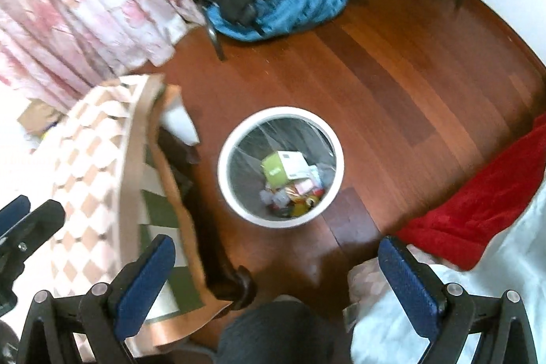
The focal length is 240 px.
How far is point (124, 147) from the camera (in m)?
0.383
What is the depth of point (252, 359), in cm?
21.2
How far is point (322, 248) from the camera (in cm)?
65.4
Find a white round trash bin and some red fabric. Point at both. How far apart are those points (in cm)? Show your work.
White round trash bin: pixel (292, 129), depth: about 54.6 cm
Red fabric: pixel (456, 231), depth: about 31.9 cm
Gap across the image: about 33.2 cm
Depth gap = 54.6 - 31.9 = 22.7 cm
Total distance = sqrt(gap across the image^2 + depth gap^2) = sqrt(33.2^2 + 22.7^2) = 40.2 cm
